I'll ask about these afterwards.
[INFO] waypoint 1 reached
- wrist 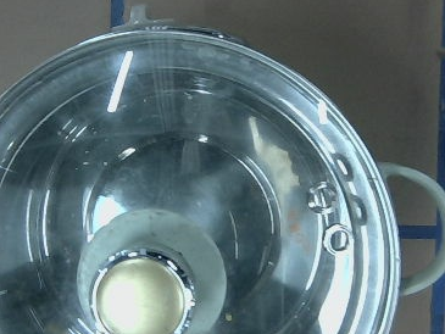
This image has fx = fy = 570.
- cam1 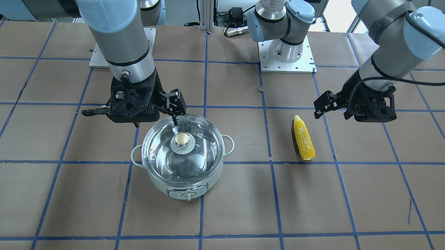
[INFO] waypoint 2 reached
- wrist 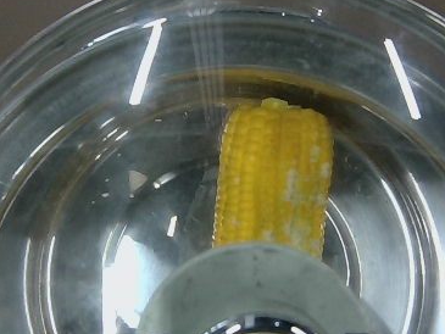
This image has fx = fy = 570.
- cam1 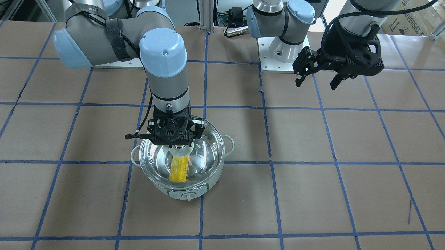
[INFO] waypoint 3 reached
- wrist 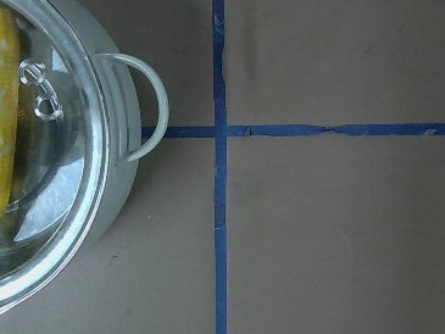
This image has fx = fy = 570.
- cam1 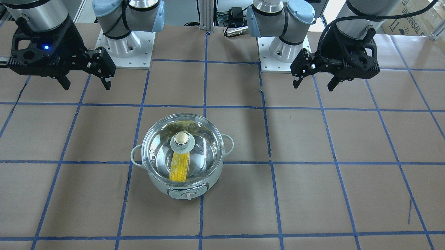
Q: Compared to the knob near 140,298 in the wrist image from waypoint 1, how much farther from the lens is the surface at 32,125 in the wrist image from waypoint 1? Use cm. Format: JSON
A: {"result_cm": 7.1}
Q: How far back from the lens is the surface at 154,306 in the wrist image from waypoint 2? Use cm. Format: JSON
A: {"result_cm": 16.3}
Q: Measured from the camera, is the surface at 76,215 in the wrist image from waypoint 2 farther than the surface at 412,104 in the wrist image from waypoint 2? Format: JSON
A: {"result": true}
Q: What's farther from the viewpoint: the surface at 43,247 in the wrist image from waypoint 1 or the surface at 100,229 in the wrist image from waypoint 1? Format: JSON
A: {"result": "surface at 43,247 in the wrist image from waypoint 1"}
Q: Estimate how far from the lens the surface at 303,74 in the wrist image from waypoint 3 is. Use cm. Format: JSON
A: {"result_cm": 47.5}
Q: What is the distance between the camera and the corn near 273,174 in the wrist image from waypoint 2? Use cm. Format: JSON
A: {"result_cm": 24.0}
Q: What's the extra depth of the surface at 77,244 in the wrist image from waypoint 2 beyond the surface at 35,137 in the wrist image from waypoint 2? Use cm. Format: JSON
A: {"result_cm": 6.1}
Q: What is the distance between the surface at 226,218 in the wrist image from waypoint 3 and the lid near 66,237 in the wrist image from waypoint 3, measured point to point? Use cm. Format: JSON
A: {"result_cm": 16.3}
